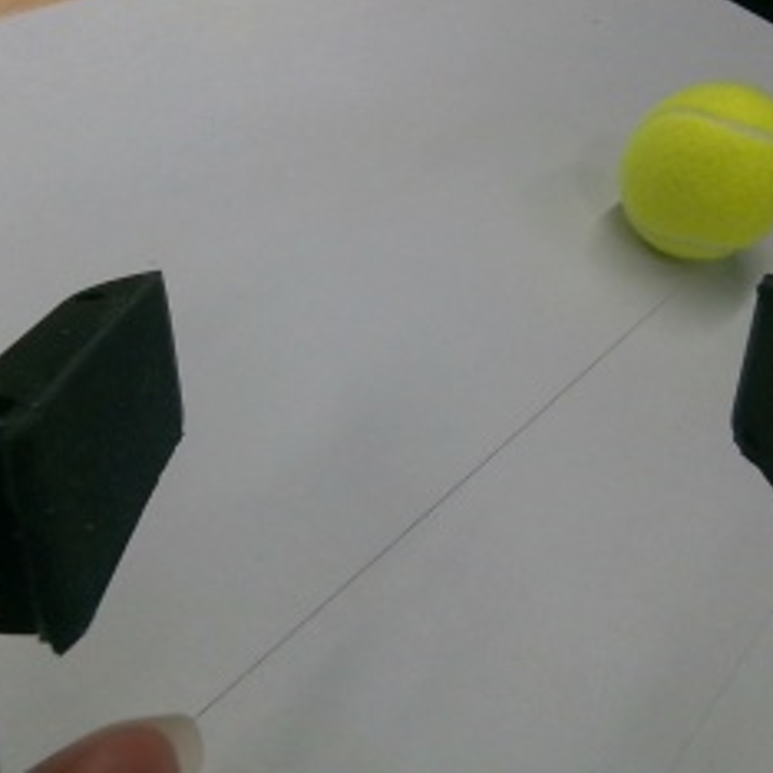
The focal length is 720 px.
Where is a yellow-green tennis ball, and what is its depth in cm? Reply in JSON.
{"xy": [711, 160], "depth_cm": 25.5}
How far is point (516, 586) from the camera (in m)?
0.204
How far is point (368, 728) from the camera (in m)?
0.176
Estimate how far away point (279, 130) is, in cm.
30.8
